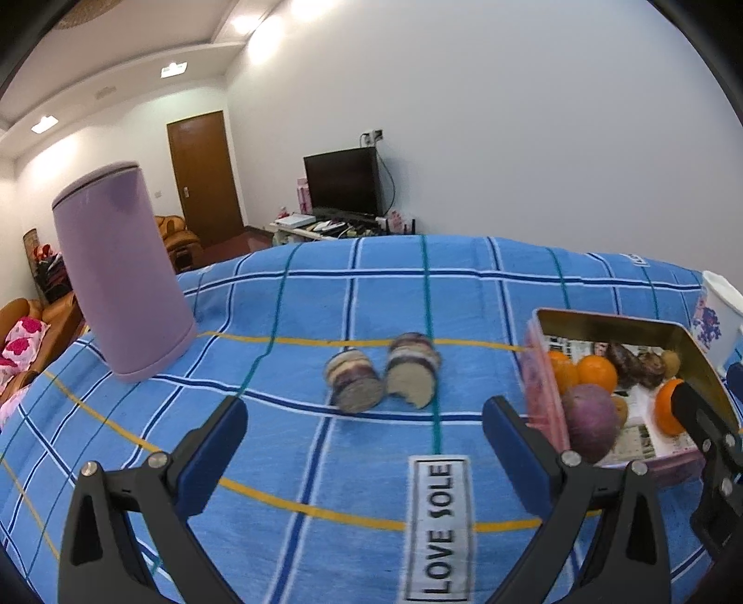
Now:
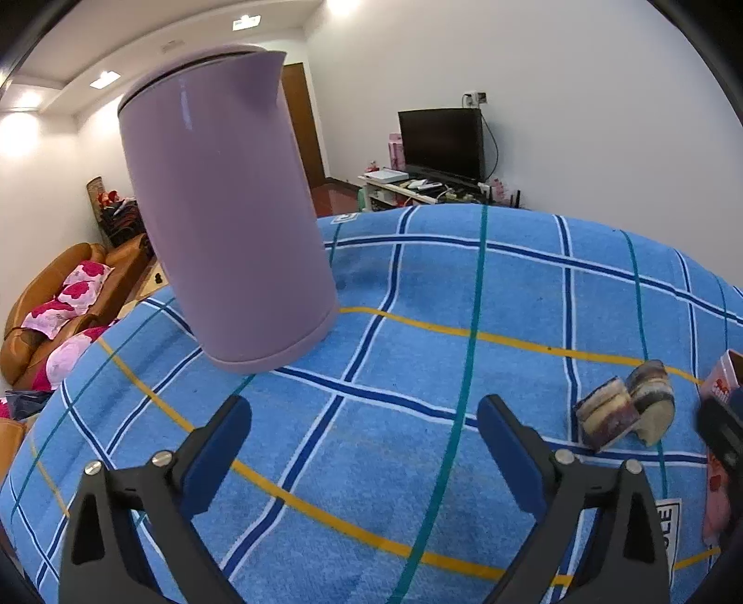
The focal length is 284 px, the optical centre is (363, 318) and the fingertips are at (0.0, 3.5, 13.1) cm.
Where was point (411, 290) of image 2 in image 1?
[238, 315]
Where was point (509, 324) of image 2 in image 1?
[298, 328]
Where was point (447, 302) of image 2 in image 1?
[258, 319]
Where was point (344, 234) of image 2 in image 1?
[204, 281]
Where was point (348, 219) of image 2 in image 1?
[208, 269]
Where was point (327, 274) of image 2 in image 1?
[183, 311]
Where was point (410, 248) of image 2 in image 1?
[240, 285]
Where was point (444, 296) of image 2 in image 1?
[257, 315]
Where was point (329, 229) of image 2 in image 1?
[195, 279]
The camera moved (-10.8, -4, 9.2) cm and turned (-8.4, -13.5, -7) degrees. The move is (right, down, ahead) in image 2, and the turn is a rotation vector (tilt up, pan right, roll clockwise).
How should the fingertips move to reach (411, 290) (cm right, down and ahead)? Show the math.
Same point in image 1: (238, 315)
Lens distortion: too large to triangulate
Estimated depth ≈ 24.2 cm
Right of the camera = (x - centre x) * depth / focal length = (411 - 363) * 24.2 / 284 = 4.1 cm
Down from the camera = (y - centre y) * depth / focal length = (290 - 318) * 24.2 / 284 = -2.4 cm
From the fingertips = (right, down, depth) - fingertips = (4.1, -2.4, 24.2) - (0.0, 3.5, 13.1) = (4.1, -5.9, 11.1) cm
If I closed now, would that point be between the fingertips? no
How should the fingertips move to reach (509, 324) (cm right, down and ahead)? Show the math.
Same point in image 1: (298, 328)
Lens distortion: too large to triangulate
Estimated depth ≈ 19.8 cm
Right of the camera ≈ 11.2 cm
Down from the camera ≈ 0.5 cm
From the fingertips = (right, down, depth) - fingertips = (11.2, 0.5, 19.8) - (0.0, 3.5, 13.1) = (11.2, -3.0, 6.7) cm
If I closed now, would that point be between the fingertips? no
